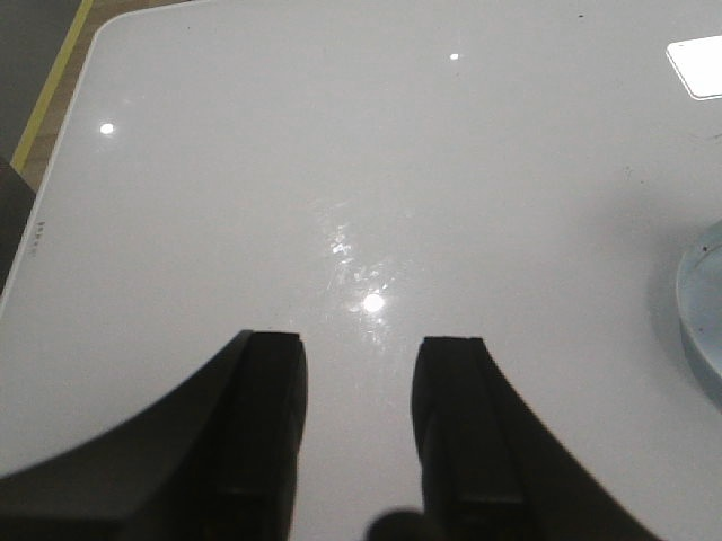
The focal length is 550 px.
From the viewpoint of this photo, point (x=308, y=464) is 0.398 meters away.
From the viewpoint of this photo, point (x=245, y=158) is 0.593 meters away.
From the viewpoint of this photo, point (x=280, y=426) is 0.087 meters away.
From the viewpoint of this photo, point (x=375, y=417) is 0.410 meters away.
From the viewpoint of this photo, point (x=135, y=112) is 0.665 meters away.
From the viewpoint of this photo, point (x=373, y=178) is 0.548 meters away.
